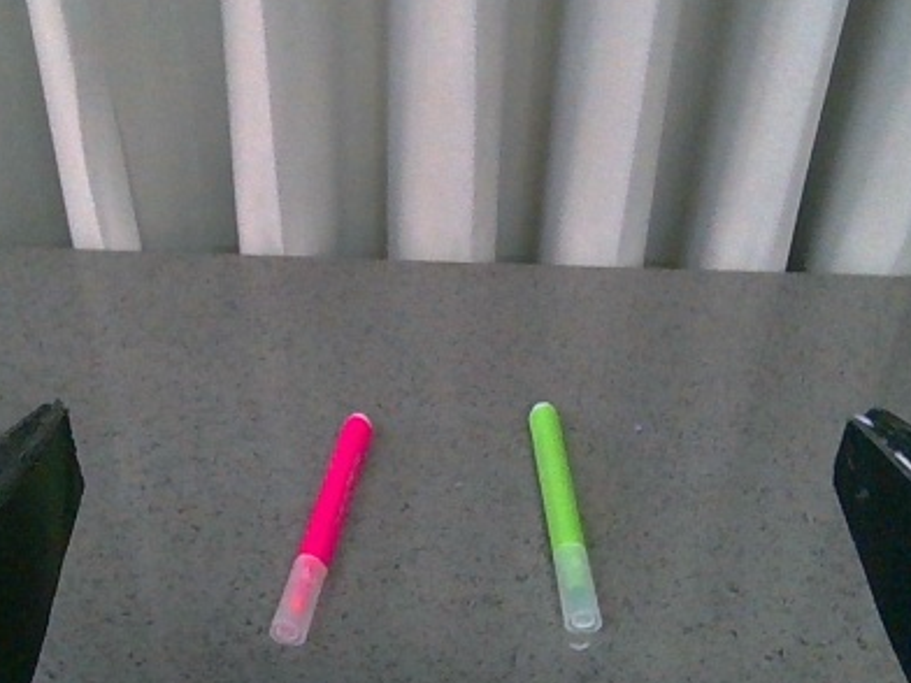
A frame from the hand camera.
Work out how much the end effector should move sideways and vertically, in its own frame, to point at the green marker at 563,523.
Shift 8.2 cm right and 26.1 cm down.
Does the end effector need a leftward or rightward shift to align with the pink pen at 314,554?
I'd say left.
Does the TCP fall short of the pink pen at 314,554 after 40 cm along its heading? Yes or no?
no
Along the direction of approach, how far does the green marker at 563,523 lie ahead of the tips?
About 22.4 cm, forward only.
